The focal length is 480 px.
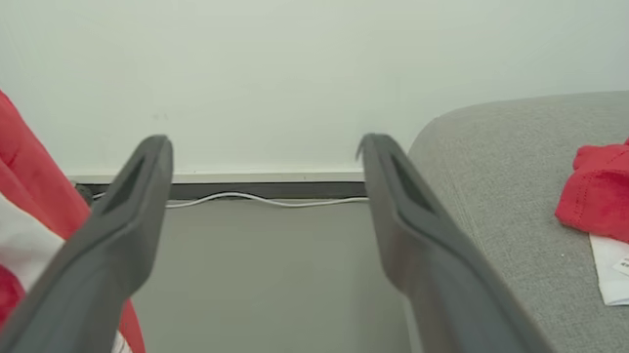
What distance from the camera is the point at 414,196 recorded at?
0.339 feet

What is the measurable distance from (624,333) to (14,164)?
35.1 centimetres

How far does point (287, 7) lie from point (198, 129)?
1.020 ft

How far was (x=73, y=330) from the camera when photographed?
0.222ft

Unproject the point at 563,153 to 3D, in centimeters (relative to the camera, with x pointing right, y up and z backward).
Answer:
(22.7, 2.3, -47.7)

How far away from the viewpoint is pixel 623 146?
15.42 inches

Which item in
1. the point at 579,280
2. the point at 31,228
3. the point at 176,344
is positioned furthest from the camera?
the point at 176,344

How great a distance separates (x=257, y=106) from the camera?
0.903 m

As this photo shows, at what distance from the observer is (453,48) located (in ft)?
2.660

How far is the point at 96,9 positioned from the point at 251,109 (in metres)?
0.343

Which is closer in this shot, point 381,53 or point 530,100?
point 530,100

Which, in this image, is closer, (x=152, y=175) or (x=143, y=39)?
(x=152, y=175)

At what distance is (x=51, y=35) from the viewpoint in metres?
0.841

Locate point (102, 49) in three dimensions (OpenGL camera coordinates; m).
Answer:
(-0.403, 0.240, -0.854)

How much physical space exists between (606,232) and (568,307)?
67 millimetres

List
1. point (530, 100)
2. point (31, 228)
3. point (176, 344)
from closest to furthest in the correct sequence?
point (31, 228) < point (530, 100) < point (176, 344)

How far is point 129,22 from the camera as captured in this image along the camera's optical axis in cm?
82.0

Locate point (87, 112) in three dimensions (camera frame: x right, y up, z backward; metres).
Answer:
(-0.468, 0.129, -0.939)

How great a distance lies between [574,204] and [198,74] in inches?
26.22

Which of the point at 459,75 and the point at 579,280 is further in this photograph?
the point at 459,75

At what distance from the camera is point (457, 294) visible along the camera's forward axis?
0.082 meters

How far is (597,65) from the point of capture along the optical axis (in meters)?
0.811

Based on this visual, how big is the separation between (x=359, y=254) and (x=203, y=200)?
357mm
